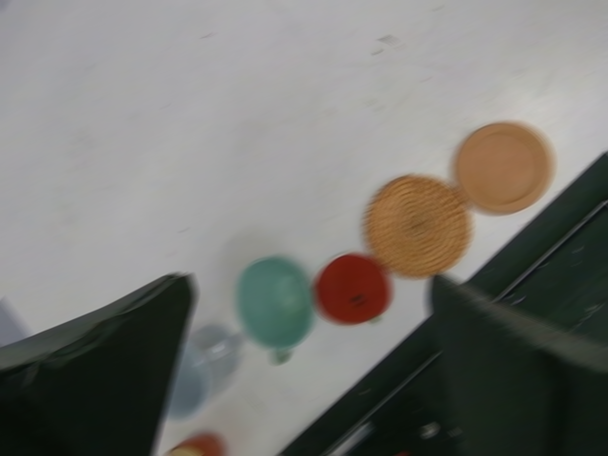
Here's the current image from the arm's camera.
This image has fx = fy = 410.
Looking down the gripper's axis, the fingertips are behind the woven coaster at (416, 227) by 0.197 m.
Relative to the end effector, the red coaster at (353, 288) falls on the right.
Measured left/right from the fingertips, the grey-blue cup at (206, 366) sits 0.100 m left.
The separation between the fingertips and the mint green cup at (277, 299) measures 0.330 m.
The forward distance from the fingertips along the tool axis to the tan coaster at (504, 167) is 0.225 m.
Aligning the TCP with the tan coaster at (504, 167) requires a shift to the right.
